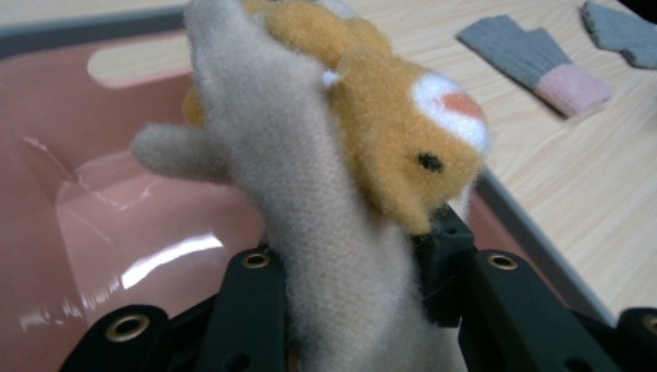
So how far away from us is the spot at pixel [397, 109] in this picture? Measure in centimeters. 7.5 cm
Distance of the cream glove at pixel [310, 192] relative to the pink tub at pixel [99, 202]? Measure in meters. 0.179 m
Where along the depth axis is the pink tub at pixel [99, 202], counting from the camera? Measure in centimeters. 19.7 cm
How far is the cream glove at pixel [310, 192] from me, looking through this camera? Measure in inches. 3.0 in
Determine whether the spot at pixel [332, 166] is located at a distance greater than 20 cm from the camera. No
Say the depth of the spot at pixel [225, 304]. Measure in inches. 2.4 in
